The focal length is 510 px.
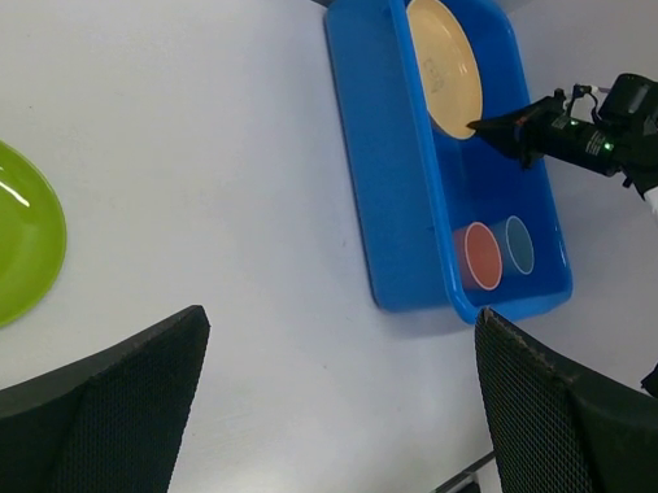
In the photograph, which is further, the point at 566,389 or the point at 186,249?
the point at 186,249

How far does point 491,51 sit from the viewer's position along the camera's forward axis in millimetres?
880

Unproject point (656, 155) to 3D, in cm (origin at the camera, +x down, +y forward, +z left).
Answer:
(-10.4, 55.5, -37.1)

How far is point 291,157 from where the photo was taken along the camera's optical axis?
62.3 centimetres

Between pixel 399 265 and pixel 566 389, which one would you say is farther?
pixel 399 265

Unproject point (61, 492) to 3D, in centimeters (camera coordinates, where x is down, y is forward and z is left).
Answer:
(3.7, 7.8, 4.0)

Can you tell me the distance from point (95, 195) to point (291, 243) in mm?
217

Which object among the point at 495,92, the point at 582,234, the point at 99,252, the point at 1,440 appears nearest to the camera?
the point at 1,440

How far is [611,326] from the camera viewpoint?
0.772 metres

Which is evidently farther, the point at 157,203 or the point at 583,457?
the point at 157,203

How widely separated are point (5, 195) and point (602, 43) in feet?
2.720

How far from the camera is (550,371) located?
0.091 meters

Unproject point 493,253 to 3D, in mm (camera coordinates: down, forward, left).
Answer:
(9, 660, -218)

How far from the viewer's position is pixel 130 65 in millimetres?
495

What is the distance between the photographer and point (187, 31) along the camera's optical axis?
1.820 ft

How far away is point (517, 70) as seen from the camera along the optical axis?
2.802 feet

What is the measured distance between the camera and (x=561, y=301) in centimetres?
76.1

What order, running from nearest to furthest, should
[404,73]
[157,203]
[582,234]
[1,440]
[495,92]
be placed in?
[1,440], [157,203], [404,73], [582,234], [495,92]

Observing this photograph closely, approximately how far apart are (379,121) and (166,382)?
1.854 ft

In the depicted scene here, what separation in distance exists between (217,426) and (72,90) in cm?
32.2

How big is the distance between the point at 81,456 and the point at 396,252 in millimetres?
554

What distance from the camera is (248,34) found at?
62.0cm
